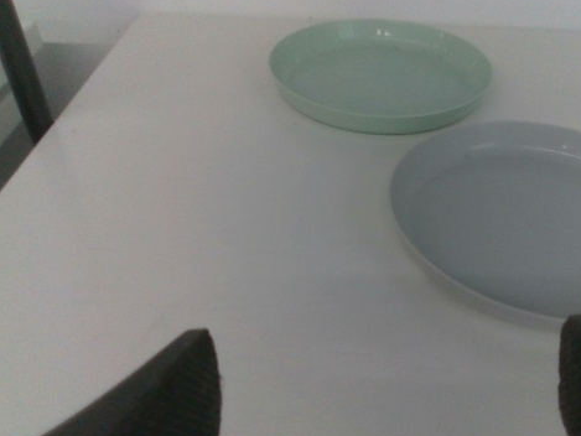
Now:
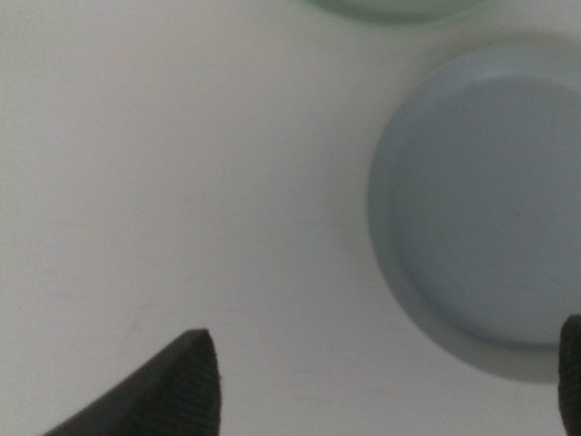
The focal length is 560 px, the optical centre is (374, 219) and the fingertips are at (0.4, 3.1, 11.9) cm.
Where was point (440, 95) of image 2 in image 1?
[439, 158]
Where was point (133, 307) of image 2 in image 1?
[160, 304]
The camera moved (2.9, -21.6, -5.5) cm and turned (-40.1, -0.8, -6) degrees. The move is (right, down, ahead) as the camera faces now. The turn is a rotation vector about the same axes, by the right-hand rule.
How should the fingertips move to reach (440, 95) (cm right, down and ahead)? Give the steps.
Same point in image 1: (439, 158)
Lens distortion: small
With the camera's turn undone = (439, 158) rotated by (40.1, 0.8, 6) degrees = (513, -354)
Parallax in y = -354 - 95 = -449 px
Pixels from centre = -354 - 219 = -573 px
Depth = (focal length × move down - pixels from centre × move ahead) / parallax = (560 × (-21.6) - (-573) × (-5.5)) / (-449) = (-12096 - 3151.5) / (-449) = -15247.5 / (-449) = 34.0 cm
Right of the camera = (x - centre x) × depth / focal length = (440 - 374) × 34.0 / 560 = 4.0 cm
Down from the camera = (y - centre y) × depth / focal length = (95 - 219) × 34.0 / 560 = -7.5 cm
From the fingertips = (right, down, depth) - fingertips = (4.0, -7.5, 34.0) - (0.4, 3.1, 11.9) = (3.6, -10.6, 22.1) cm
Between the fingers? no
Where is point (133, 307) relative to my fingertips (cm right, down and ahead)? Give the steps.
Same point in image 1: (160, 304)
Lens distortion: small
With the camera's turn undone = (160, 304) rotated by (40.1, 0.8, 6) degrees = (147, -152)
Parallax in y = -152 - 307 = -459 px
Pixels from centre = -152 - 219 = -371 px
Depth = (focal length × move down - pixels from centre × move ahead) / parallax = (560 × (-21.6) - (-371) × (-5.5)) / (-459) = (-12096 - 2040.5) / (-459) = -14136.5 / (-459) = 30.8 cm
Right of the camera = (x - centre x) × depth / focal length = (133 - 374) × 30.8 / 560 = -13.3 cm
Down from the camera = (y - centre y) × depth / focal length = (307 - 219) × 30.8 / 560 = 4.8 cm
From the fingertips = (right, down, depth) - fingertips = (-13.3, 4.8, 30.8) - (0.4, 3.1, 11.9) = (-13.7, 1.7, 18.9) cm
Between the fingers? no
